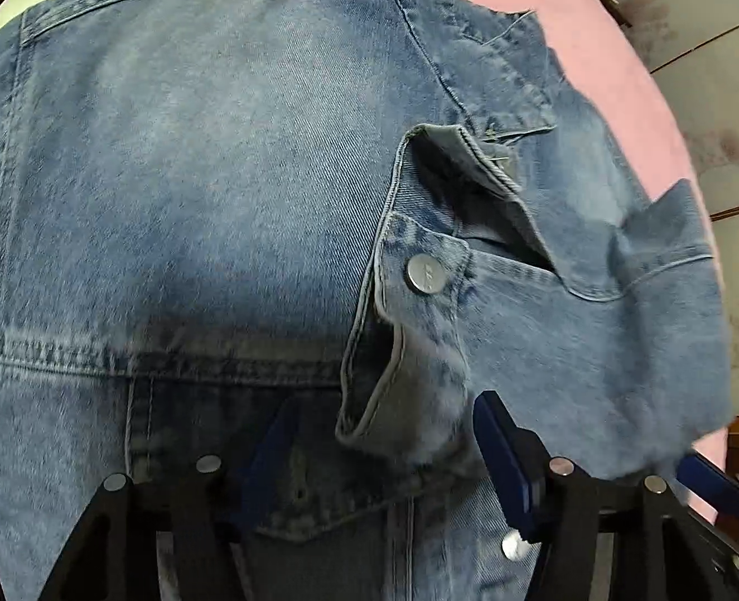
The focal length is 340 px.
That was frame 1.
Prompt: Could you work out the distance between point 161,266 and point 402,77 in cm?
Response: 13 cm or so.

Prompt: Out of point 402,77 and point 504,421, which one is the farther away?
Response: My answer is point 402,77.

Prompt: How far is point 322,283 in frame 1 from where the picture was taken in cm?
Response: Maybe 11 cm.

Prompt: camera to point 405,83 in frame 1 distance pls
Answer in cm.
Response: I'd estimate 13 cm.

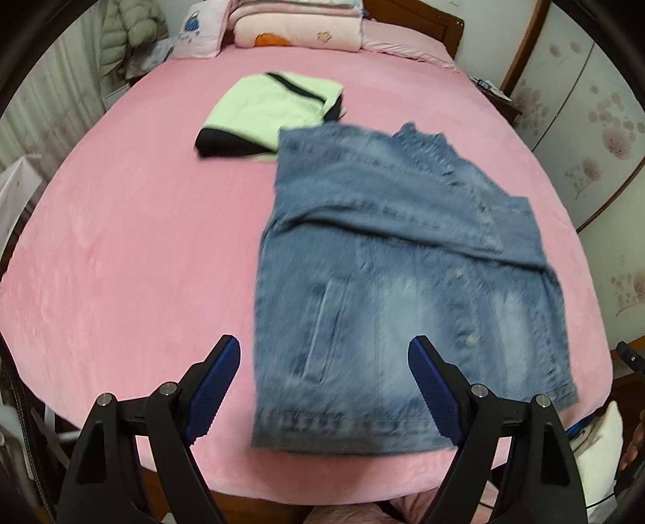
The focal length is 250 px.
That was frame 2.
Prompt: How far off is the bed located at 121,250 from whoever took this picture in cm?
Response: Somewhere near 31 cm.

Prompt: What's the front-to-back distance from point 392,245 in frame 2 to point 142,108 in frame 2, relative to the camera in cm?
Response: Approximately 18 cm.

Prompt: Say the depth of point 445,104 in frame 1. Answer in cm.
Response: About 14 cm from the camera.

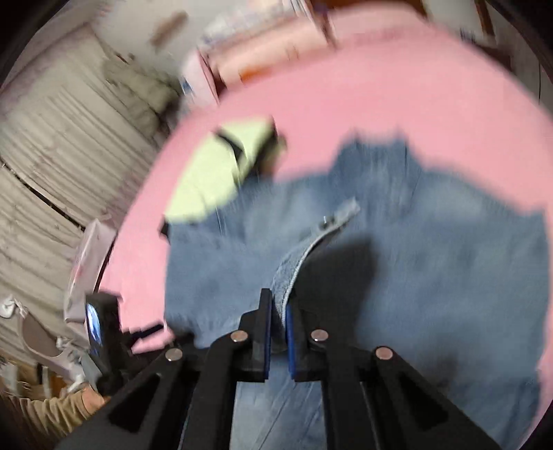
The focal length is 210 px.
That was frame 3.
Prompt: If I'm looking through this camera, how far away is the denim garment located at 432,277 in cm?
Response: Around 19 cm.

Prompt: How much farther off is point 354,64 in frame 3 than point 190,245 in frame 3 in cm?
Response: It's 15 cm farther away.

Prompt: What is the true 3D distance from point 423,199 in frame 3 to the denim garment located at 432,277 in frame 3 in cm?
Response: About 10 cm, straight-line.

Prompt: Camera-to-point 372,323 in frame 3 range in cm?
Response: Point 372,323 in frame 3 sits about 20 cm away.

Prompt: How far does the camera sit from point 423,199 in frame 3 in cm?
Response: 23 cm or so.

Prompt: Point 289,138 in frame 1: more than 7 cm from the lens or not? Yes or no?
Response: yes

